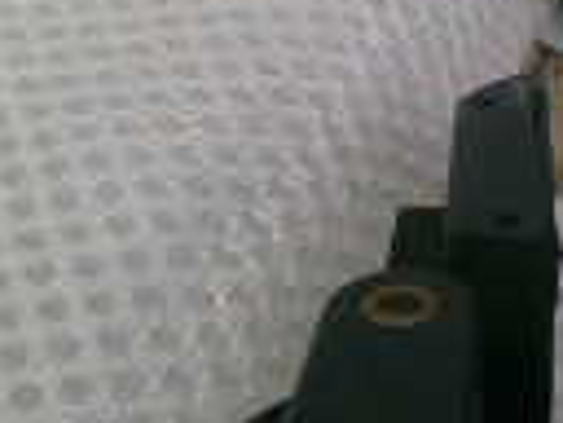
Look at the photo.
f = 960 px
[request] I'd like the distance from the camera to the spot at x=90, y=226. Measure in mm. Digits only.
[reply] 112
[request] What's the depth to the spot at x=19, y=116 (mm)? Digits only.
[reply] 117
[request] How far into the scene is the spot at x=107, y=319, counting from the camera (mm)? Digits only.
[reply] 109
